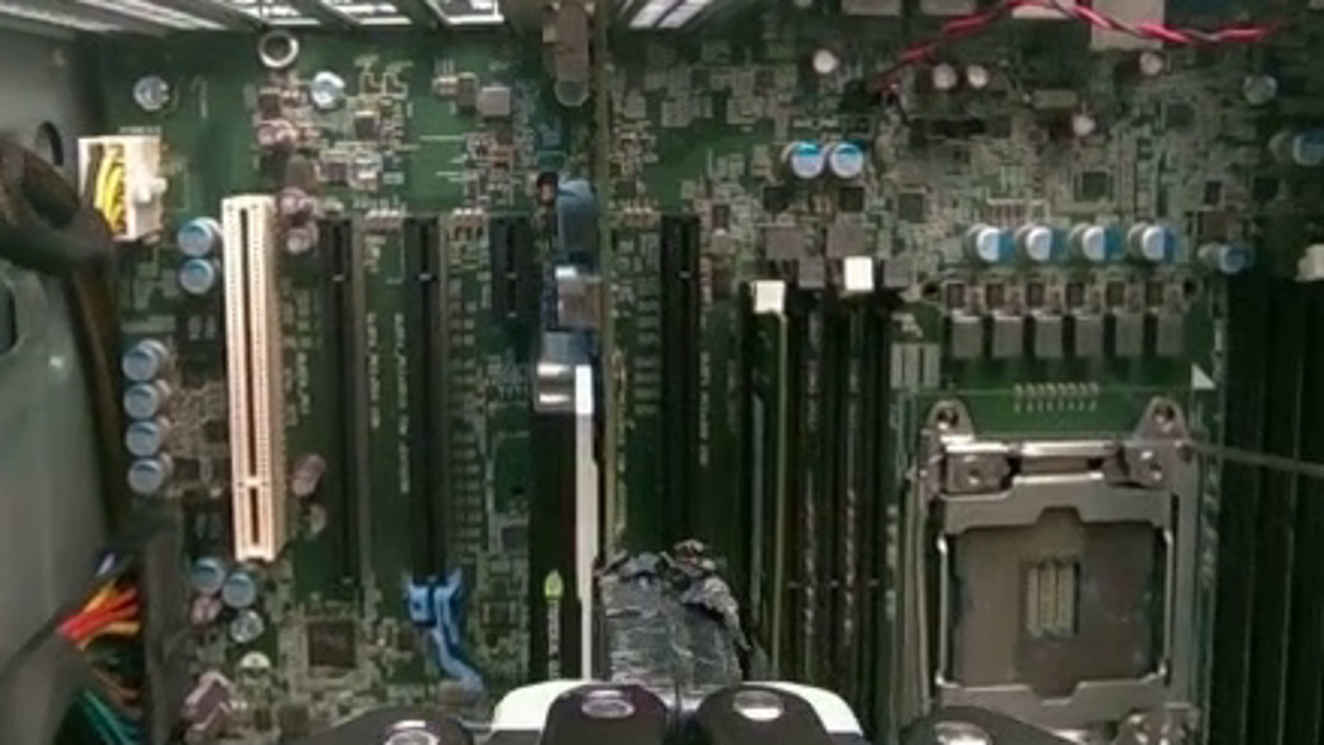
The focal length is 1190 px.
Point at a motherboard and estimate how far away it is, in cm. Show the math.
Pixel: (824, 303)
Edge pixels: (123, 337), (1230, 354)
Apparent span = √((1230 − 123)² + (354 − 337)²) = 1107 px
Real span ≈ 27.6 cm
Depth = focal length × real span ÷ apparent span = 1190 × 27.6 ÷ 1107 = 29.7 cm
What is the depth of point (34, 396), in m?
0.259
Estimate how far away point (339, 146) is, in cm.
28.6
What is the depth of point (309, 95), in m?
0.285
